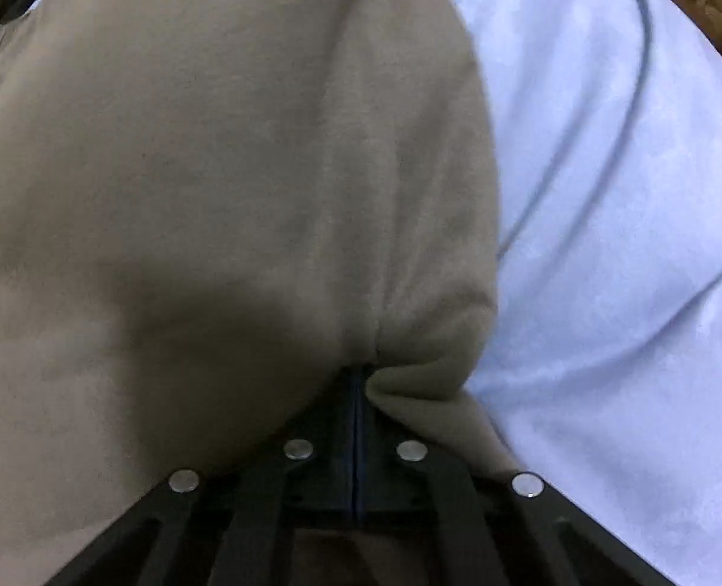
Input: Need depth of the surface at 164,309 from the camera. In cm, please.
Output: around 10 cm
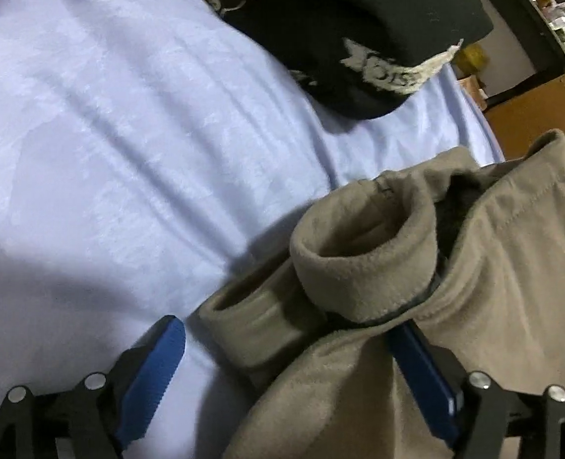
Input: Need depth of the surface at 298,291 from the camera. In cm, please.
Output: around 11 cm
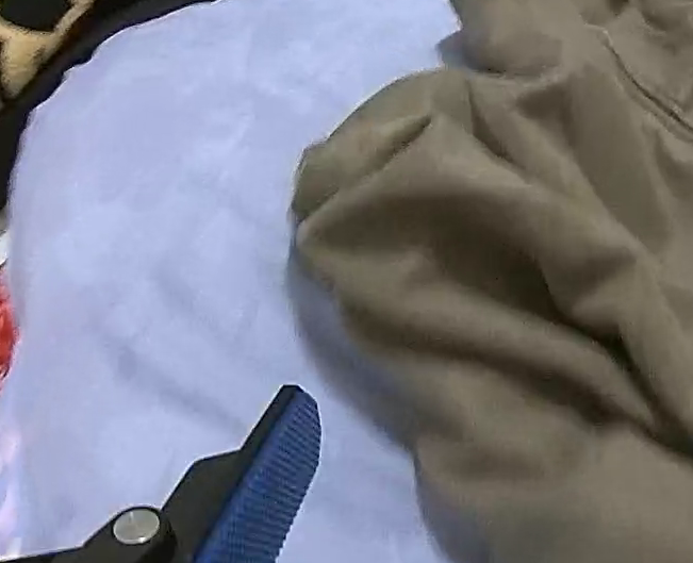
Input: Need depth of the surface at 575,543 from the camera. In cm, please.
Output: around 18 cm
